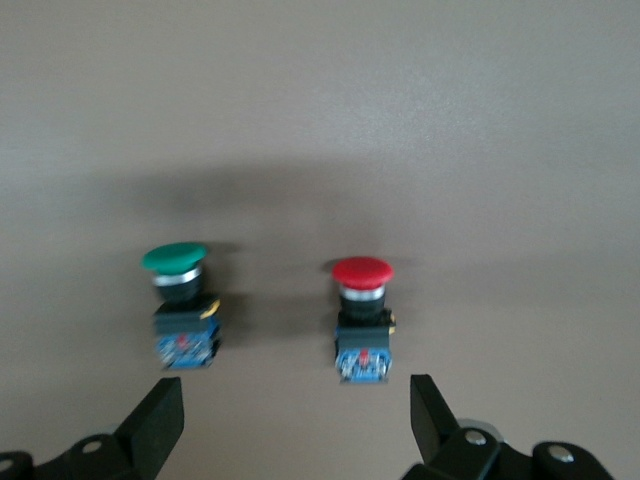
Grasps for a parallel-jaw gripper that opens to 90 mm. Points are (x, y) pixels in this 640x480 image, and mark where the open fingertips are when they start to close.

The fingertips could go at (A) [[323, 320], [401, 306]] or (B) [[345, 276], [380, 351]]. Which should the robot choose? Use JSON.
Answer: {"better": "A", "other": "too_narrow"}

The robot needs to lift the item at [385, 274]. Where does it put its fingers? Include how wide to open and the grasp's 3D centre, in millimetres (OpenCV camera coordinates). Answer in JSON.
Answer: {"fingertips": [[319, 316], [408, 312]], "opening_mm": 62, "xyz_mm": [29, 51, 270]}

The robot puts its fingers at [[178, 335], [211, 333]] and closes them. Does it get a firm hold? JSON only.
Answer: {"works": false, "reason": "too_narrow"}

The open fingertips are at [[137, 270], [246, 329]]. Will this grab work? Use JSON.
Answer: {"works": true}

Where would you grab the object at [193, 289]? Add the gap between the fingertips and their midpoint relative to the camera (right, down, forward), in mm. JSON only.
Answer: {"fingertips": [[148, 303], [234, 296]], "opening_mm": 62, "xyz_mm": [-91, 41, 269]}

